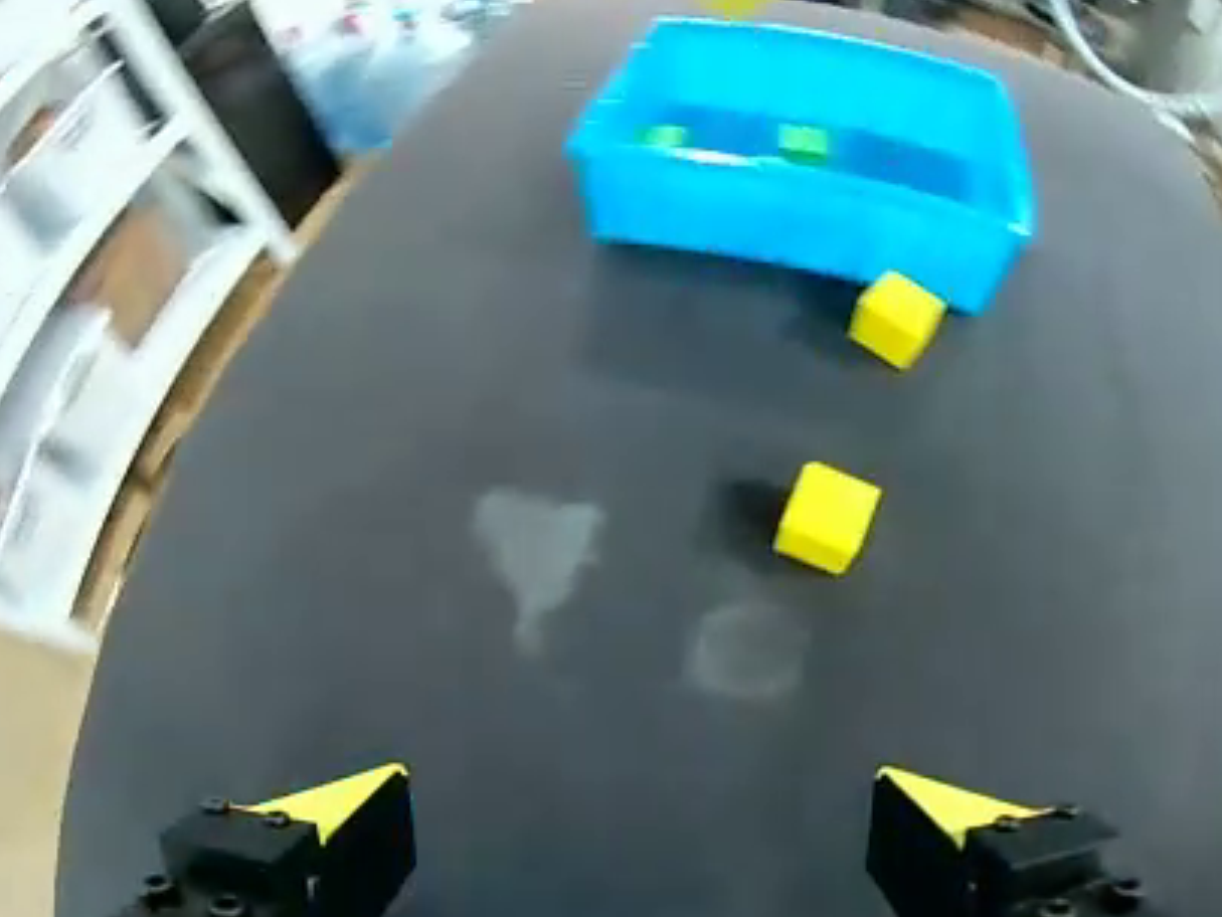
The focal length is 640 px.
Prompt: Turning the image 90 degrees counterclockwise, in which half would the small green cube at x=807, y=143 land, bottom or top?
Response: Top

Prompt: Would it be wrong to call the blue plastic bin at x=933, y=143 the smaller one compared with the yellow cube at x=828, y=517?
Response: Yes

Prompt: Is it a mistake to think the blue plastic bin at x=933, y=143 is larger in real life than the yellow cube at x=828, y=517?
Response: No

